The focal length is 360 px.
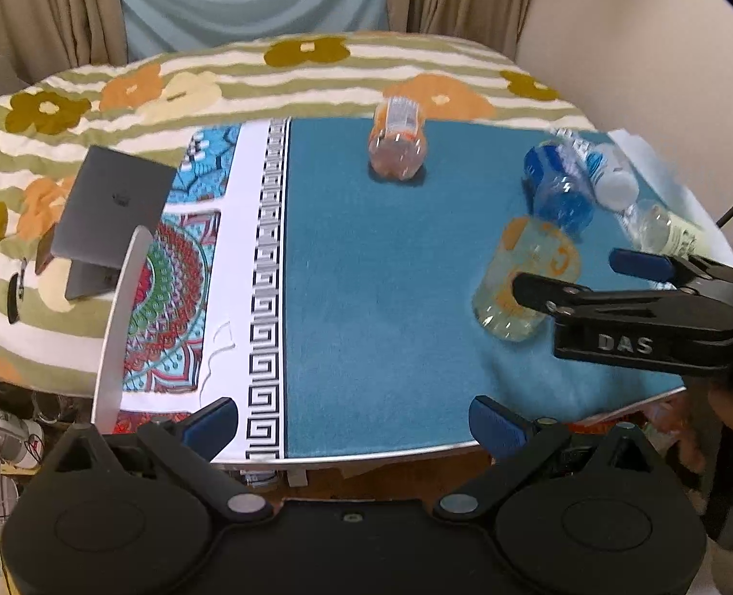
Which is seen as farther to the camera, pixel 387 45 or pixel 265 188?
pixel 387 45

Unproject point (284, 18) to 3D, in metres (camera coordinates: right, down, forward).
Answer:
(-0.333, -1.201, 1.165)

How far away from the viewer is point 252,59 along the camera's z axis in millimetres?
885

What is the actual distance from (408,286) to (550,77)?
1.355 meters

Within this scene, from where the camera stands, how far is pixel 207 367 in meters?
0.243

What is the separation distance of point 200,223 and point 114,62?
1.481m

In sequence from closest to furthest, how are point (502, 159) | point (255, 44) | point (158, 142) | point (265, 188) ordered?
point (265, 188) < point (502, 159) < point (158, 142) < point (255, 44)

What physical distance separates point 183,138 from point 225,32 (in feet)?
2.966

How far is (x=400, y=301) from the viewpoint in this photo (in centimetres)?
28.4

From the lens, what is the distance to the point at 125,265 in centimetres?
24.0

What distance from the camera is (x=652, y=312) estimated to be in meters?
0.109

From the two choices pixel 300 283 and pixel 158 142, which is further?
pixel 158 142

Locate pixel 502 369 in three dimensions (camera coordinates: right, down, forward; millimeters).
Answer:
(105, 54, 258)

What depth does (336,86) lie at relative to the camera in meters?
0.818

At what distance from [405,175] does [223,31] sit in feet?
4.727

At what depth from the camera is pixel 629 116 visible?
790mm

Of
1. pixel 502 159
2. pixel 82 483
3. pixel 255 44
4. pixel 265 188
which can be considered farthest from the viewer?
pixel 255 44

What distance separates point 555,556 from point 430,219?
315 millimetres

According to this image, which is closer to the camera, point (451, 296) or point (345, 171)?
point (451, 296)

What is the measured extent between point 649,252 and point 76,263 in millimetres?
875

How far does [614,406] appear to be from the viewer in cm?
24.3

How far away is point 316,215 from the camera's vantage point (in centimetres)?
32.7

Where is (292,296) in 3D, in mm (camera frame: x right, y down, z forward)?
(-59, -1, 280)
